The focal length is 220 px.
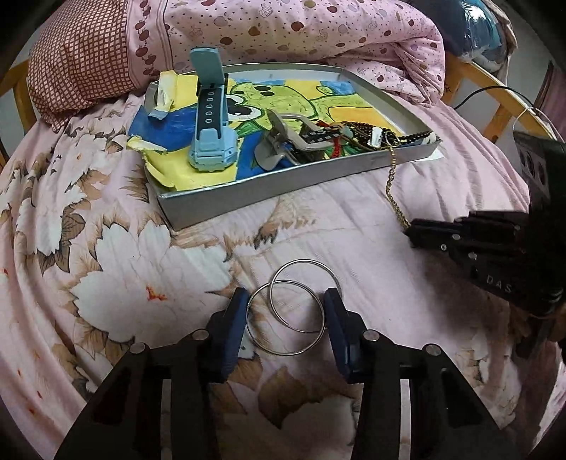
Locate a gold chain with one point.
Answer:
(391, 180)

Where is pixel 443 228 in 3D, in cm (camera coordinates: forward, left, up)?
(13.9, -12.7, 0.8)

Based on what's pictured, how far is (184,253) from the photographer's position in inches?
5.02

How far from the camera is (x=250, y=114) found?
0.226 m

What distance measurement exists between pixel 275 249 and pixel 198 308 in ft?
0.196

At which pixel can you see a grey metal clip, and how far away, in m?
[279, 141], 0.161 m

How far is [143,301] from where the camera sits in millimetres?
105

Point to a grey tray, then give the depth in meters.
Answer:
[268, 188], 0.147 meters

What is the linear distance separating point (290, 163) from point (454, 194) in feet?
0.730

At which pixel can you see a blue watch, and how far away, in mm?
[211,120], 137 mm

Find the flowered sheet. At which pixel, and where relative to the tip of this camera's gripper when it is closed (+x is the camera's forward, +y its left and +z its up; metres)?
(123,265), offset (-0.018, 0.103, 0.017)

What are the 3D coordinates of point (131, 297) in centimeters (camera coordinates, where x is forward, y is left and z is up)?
(10.4, 9.2, -3.6)

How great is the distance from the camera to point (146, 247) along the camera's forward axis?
0.122 metres

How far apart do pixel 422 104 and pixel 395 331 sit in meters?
0.535

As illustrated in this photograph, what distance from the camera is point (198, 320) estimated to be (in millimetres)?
107

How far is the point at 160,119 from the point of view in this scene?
18.3 cm

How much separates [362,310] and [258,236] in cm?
8.2

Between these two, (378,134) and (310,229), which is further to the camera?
(378,134)

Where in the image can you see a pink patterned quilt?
(318, 32)

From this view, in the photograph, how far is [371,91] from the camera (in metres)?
0.297

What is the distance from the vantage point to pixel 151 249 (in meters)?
0.122

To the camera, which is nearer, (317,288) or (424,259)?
(317,288)

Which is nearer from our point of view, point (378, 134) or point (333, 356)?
point (333, 356)
